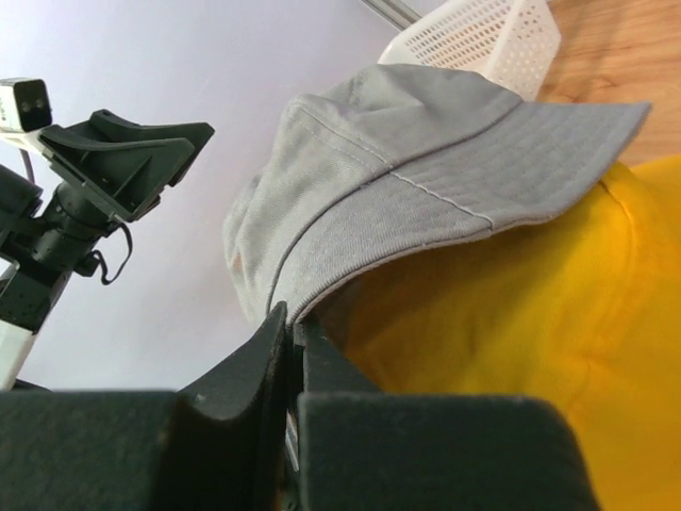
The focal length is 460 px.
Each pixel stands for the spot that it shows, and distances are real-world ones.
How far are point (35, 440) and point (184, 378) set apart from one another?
99.5cm

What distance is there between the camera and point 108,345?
0.88 metres

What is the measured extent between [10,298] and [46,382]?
1.744 ft

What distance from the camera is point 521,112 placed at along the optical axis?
195mm

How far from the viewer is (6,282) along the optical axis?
0.43 m

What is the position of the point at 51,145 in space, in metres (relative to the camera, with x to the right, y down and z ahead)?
(-0.236, -0.090, 0.357)

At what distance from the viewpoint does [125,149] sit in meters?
0.37

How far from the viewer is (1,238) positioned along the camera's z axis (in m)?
0.41

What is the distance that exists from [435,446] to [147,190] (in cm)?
39.4

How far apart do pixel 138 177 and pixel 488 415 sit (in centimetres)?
39.5

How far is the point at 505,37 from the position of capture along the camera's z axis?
1.602ft

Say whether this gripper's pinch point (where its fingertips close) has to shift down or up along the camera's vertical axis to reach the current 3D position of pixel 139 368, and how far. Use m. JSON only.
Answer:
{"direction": "down", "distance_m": 0.213}

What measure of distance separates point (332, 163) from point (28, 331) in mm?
454

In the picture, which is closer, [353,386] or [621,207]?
[353,386]

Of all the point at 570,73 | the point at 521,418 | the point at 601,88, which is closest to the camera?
the point at 521,418

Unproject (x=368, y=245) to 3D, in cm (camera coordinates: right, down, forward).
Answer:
(0.8, -0.3, 13.3)

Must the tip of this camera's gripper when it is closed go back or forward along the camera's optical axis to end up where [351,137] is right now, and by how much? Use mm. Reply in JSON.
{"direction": "forward", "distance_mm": 33}

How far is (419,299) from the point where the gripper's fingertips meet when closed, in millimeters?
61

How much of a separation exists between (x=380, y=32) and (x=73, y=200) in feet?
2.22

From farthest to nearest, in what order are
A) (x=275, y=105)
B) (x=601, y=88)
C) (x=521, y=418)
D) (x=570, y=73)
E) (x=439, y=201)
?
(x=275, y=105)
(x=570, y=73)
(x=601, y=88)
(x=439, y=201)
(x=521, y=418)

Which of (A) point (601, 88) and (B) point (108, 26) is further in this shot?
(B) point (108, 26)

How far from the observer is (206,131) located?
1.366ft

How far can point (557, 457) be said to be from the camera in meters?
0.03

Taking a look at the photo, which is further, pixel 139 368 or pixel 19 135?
pixel 139 368

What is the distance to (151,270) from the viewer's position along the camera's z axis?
86.2cm

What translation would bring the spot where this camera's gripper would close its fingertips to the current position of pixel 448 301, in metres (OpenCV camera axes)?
(0.057, 0.000, 0.037)

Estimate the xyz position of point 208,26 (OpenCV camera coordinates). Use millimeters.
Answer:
(-230, -398, 776)
